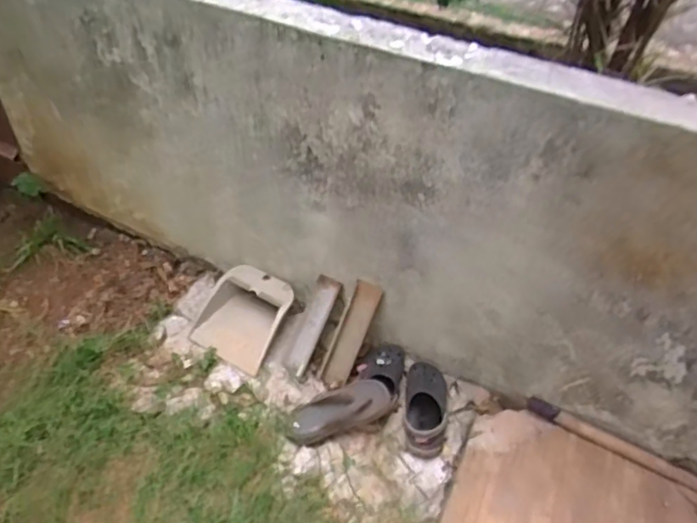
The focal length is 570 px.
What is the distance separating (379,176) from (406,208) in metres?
0.09

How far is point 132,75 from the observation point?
138.3cm

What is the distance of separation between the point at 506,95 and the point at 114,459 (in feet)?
3.96

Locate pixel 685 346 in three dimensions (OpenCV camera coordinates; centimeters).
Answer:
(66.9, 17.0, 115.0)

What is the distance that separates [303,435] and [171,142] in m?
0.83

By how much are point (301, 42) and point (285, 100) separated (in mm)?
139

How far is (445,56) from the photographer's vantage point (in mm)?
1045

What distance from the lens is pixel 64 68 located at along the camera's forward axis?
148.1 cm

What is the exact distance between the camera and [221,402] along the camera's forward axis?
150.1cm

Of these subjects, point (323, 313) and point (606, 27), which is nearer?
point (323, 313)

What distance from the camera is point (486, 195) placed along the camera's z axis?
1154mm

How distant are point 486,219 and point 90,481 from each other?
1099 millimetres

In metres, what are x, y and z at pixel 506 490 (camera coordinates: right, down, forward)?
(0.359, 0.521, 1.309)

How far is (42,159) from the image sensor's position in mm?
1804

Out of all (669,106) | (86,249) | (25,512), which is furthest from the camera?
(86,249)

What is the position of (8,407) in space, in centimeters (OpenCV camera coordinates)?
(-88.6, 38.2, 147.1)

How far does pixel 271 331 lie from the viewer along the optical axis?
1.58m

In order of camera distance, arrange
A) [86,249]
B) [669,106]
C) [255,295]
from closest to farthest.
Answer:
1. [669,106]
2. [255,295]
3. [86,249]

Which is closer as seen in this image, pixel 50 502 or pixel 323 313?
pixel 50 502

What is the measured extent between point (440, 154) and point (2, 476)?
1243 mm

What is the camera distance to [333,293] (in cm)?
155.1

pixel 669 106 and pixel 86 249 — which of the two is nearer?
pixel 669 106

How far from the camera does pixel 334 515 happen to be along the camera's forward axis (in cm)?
130.5
